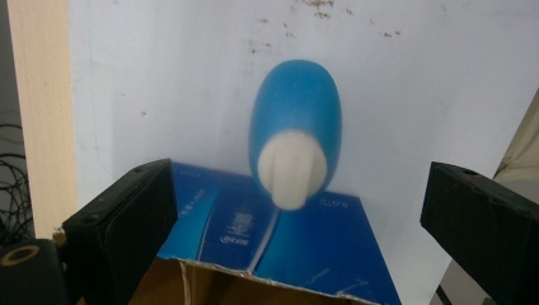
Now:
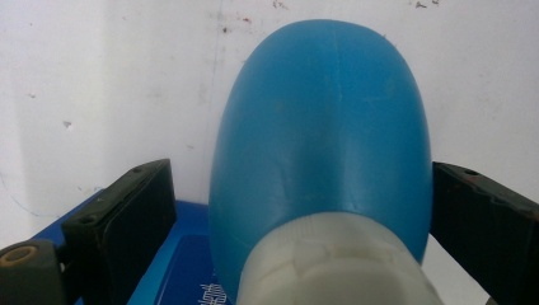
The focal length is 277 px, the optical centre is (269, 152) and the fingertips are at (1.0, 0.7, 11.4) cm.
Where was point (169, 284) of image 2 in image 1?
[212, 219]
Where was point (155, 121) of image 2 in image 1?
[204, 112]
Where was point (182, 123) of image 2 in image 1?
[222, 114]
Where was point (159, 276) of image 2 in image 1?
[204, 215]
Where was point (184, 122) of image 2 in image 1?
[224, 114]
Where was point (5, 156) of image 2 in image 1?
[101, 135]
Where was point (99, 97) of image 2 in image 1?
[167, 95]
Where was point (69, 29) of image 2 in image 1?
[152, 51]
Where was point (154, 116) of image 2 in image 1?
[203, 109]
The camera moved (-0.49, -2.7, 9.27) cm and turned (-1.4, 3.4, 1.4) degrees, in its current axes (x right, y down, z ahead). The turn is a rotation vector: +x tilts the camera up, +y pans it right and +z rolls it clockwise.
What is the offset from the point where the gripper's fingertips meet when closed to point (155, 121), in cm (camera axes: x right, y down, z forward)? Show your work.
Match in image 1: (204, 112)
Lens distortion: small
With the camera's turn undone = (204, 112) rotated by (1.4, -3.4, -1.4) degrees = (185, 106)
Parallax in x = 185 - 155 = 30 px
Pixels from centre = 185 - 269 = -84 px
Depth = (focal length * move right - pixels from centre * move ahead) / parallax = (277 * (-0.49) - (-84) * 9.27) / 30 = (-135.73 - (-778.68)) / 30 = 642.95 / 30 = 21.4 cm
Right of the camera = (x - centre x) * depth / focal length = (155 - 269) * 21.4 / 277 = -8.8 cm
Down from the camera = (y - centre y) * depth / focal length = (121 - 152) * 21.4 / 277 = -2.4 cm
Offset = (right, down, depth) - fingertips = (-8.8, -2.4, 21.4) - (1.0, 0.7, 11.4) = (-9.8, -3.1, 10.0) cm
Between the fingers? no
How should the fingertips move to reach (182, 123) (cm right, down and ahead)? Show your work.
Match in image 1: (222, 114)
Lens distortion: small
With the camera's turn undone = (222, 114) rotated by (1.4, -3.4, -1.4) degrees = (204, 108)
Parallax in x = 204 - 182 = 22 px
Pixels from centre = 204 - 269 = -65 px
Depth = (focal length * move right - pixels from centre * move ahead) / parallax = (277 * (-0.49) - (-65) * 9.27) / 22 = (-135.73 - (-602.55)) / 22 = 466.82 / 22 = 21.2 cm
Right of the camera = (x - centre x) * depth / focal length = (182 - 269) * 21.2 / 277 = -6.7 cm
Down from the camera = (y - centre y) * depth / focal length = (123 - 152) * 21.2 / 277 = -2.2 cm
Offset = (right, down, depth) - fingertips = (-6.7, -2.2, 21.2) - (1.0, 0.7, 11.4) = (-7.7, -2.9, 9.8) cm
Between the fingers? no
